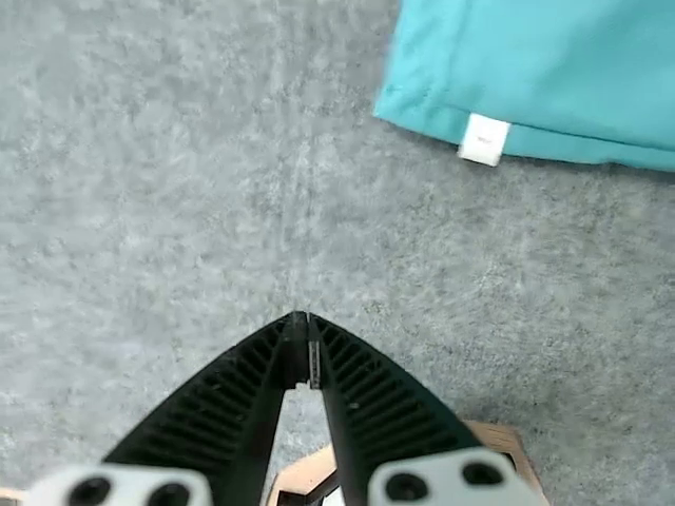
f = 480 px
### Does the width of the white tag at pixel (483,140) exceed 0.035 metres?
No

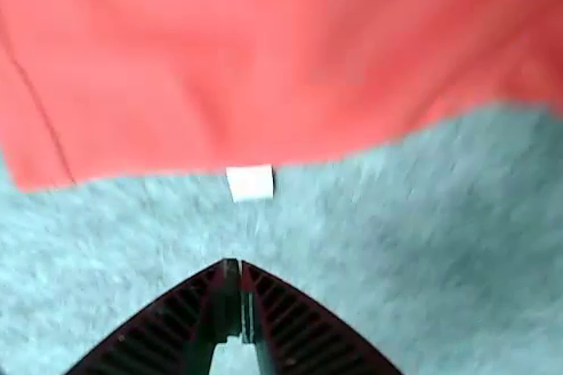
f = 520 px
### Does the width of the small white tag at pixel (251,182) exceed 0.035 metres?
No

